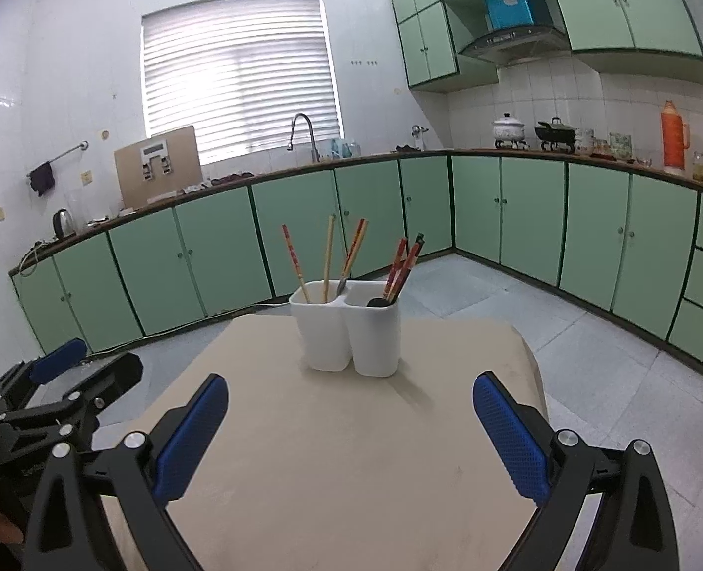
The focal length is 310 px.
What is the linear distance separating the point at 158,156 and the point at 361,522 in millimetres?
1957

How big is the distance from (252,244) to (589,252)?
5.972 feet

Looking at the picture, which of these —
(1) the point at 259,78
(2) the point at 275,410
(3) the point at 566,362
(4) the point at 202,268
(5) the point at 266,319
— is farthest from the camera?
(1) the point at 259,78

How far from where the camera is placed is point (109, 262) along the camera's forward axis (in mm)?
1331

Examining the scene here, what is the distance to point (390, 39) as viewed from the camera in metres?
1.997

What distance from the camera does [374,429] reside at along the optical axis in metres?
0.343

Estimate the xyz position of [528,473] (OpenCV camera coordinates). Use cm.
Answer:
(5.3, 5.6, 6.7)

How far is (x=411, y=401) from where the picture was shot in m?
0.379

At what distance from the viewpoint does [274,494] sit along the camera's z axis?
26.8 centimetres

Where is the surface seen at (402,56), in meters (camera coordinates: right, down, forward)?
(0.444, -2.001, 2.091)

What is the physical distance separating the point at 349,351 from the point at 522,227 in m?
1.579

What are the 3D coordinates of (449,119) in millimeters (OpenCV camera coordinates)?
(924, -1567, 2475)

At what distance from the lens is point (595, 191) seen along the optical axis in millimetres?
1047

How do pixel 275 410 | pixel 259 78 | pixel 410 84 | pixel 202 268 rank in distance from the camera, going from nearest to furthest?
pixel 275 410
pixel 202 268
pixel 259 78
pixel 410 84

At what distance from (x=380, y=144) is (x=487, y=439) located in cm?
242.5

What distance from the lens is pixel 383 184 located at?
72.35 inches

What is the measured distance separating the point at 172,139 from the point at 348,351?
1.754m

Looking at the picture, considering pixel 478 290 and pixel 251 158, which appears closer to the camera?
pixel 478 290

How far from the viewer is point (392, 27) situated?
6.396ft

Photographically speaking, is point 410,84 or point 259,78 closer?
point 259,78

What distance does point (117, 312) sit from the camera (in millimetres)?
1436

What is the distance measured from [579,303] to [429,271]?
101.2cm

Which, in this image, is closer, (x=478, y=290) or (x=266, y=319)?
(x=266, y=319)
